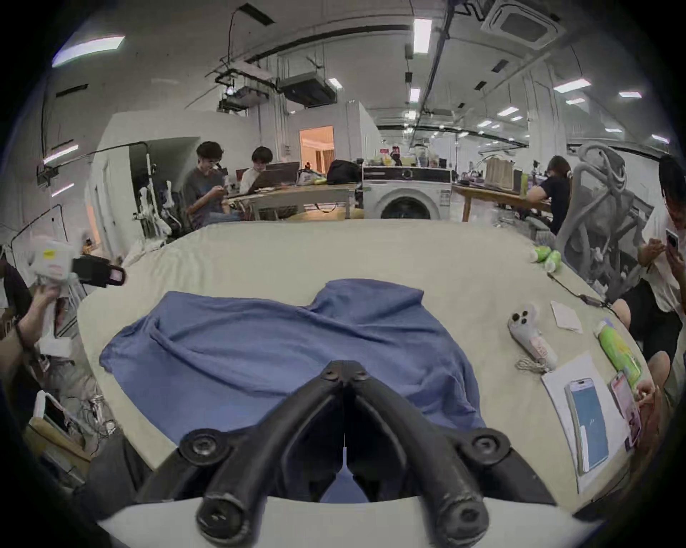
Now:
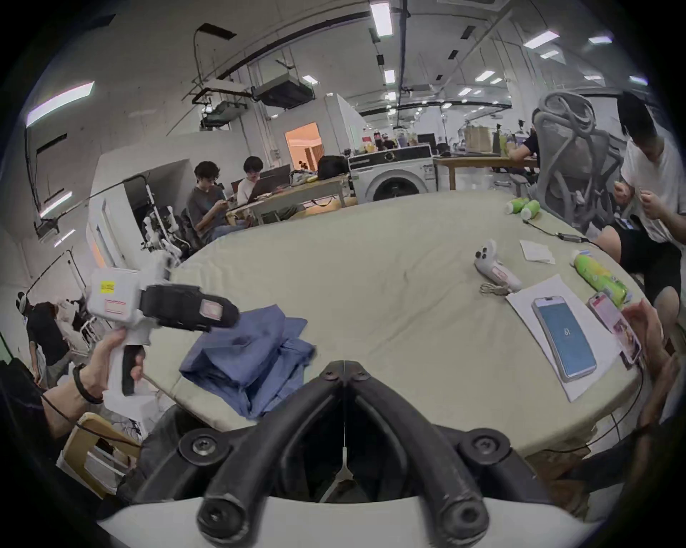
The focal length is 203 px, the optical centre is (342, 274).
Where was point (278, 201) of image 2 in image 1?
[279, 198]
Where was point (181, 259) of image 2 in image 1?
[168, 239]
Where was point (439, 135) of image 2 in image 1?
[450, 162]
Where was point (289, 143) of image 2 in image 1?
[301, 142]
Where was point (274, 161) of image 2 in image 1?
[283, 156]
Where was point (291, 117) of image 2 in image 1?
[309, 116]
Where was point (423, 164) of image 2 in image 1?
[441, 188]
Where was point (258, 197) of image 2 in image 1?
[260, 190]
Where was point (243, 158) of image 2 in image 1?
[254, 147]
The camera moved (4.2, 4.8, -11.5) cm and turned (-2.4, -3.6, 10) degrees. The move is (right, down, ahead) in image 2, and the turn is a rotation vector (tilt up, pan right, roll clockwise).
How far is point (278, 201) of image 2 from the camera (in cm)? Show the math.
In image 1: (279, 198)
Lens distortion: small
Without the rotation = (279, 198) rotated by (2.4, 3.6, -10) degrees = (279, 201)
Parallax in x = 279 - 278 = 1 px, too small to triangulate
Depth ~ 137.3 cm
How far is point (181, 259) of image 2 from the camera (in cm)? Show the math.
In image 1: (168, 239)
Lens distortion: too large to triangulate
Depth ~ 250.0 cm
